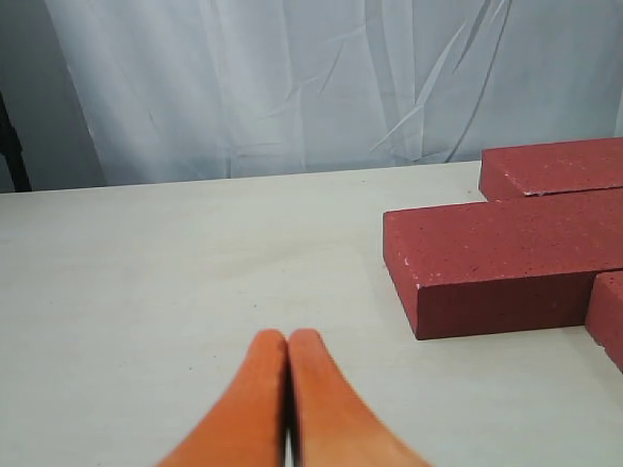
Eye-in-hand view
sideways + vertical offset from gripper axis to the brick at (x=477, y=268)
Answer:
You'd move 143 millimetres to the right and 90 millimetres down.
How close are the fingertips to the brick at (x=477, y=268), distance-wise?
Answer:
I'd put it at 304 millimetres.
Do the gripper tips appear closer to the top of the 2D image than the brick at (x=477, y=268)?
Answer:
No.
